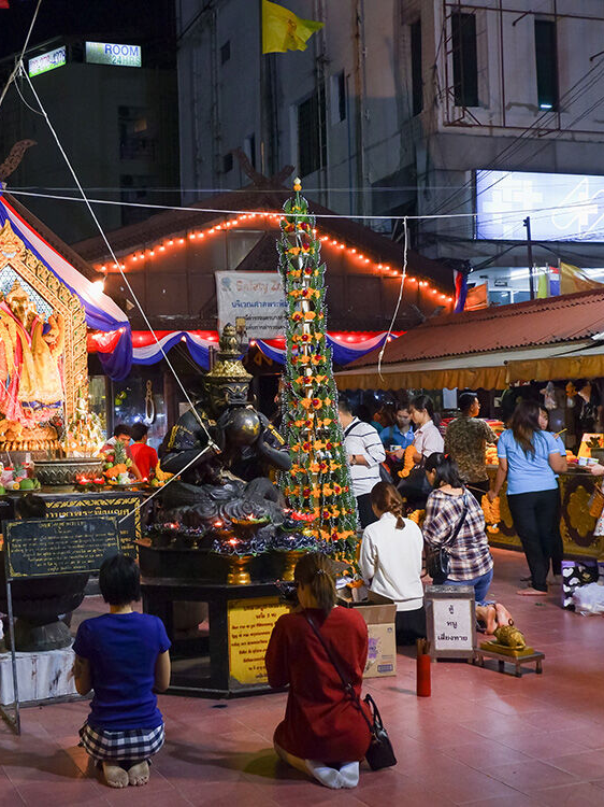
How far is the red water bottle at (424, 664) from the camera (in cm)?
589.8
